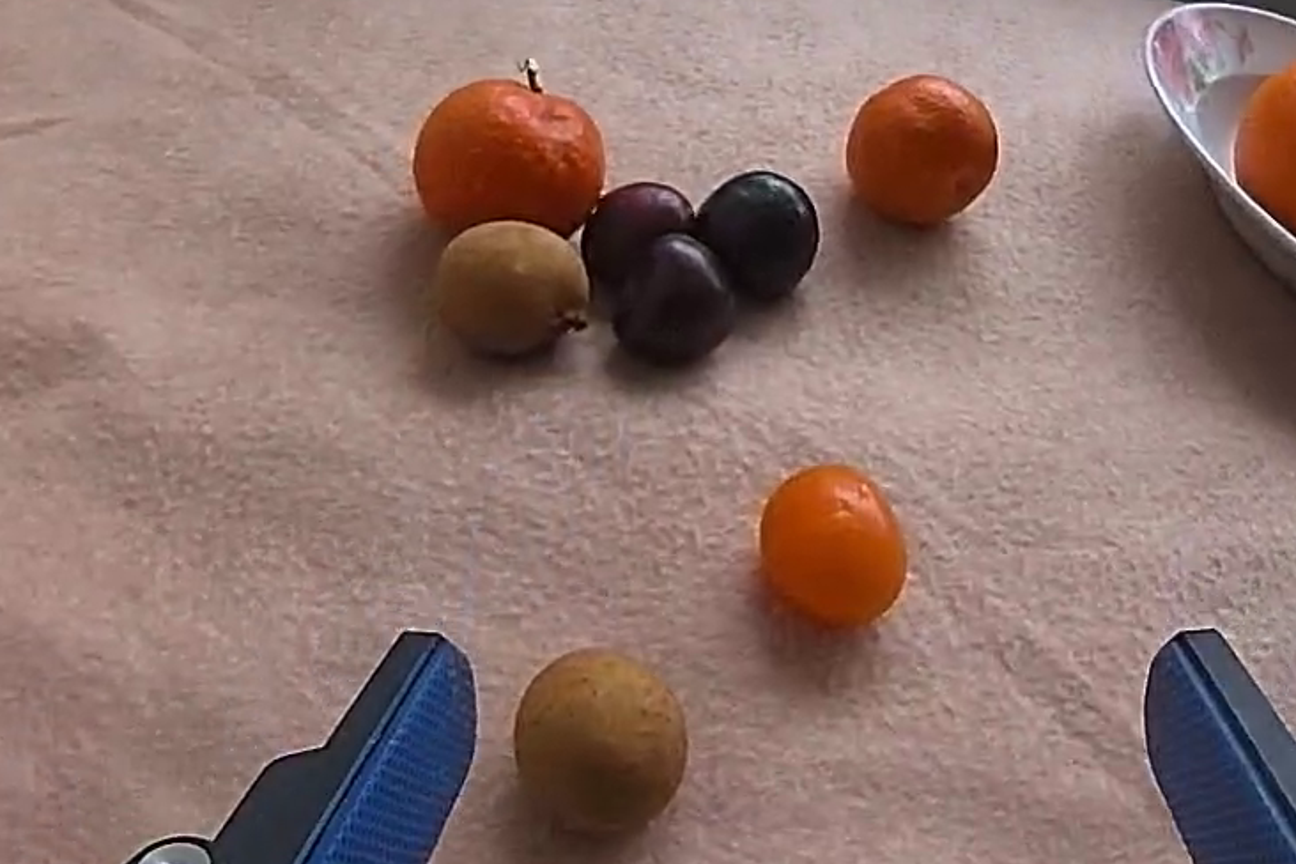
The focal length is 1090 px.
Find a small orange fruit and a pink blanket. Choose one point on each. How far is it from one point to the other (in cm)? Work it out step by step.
Small orange fruit: pixel (836, 558), depth ≈ 17.1 cm
Pink blanket: pixel (11, 470), depth ≈ 15.4 cm
Difference across the image ≈ 14.6 cm
Depth difference = 17.1 − 15.4 = 1.7 cm
Total distance = √(difference across the image² + depth difference²) = √(14.6² + 1.7²) = 14.7 cm
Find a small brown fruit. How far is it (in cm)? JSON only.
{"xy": [601, 726], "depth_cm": 13.8}
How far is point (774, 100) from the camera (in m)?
0.29
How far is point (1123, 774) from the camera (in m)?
0.17
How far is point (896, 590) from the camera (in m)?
0.17
